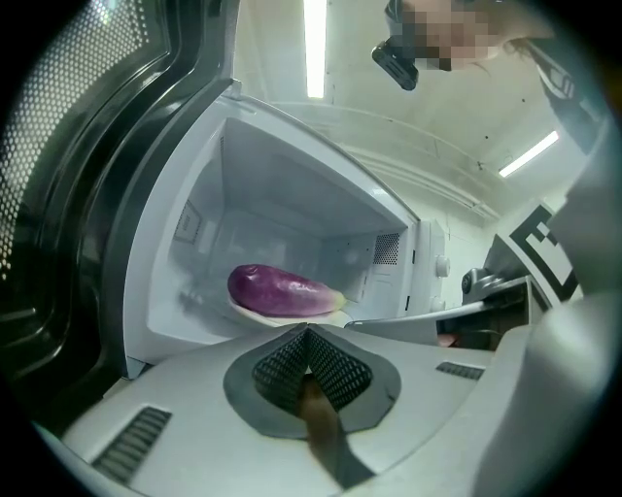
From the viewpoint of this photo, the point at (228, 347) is 6.3 centimetres away.
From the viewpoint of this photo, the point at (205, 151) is 8.9 centimetres away.
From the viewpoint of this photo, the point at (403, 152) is 199.1 centimetres away.
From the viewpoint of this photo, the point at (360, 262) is 28.3 centimetres away.
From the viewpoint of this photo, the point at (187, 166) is 7.6 centimetres away.
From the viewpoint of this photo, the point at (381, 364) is 5.1 centimetres away.
